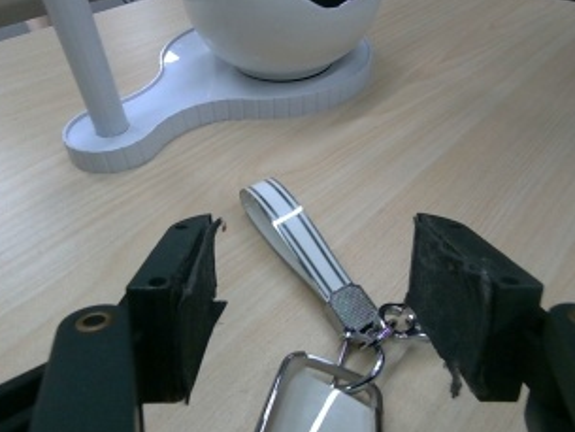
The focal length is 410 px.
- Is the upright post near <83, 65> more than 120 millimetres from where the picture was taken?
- yes
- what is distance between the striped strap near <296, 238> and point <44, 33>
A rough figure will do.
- Somewhere around 394 millimetres.
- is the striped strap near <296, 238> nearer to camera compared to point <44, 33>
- yes
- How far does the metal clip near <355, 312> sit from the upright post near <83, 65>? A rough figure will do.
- Close to 189 millimetres.
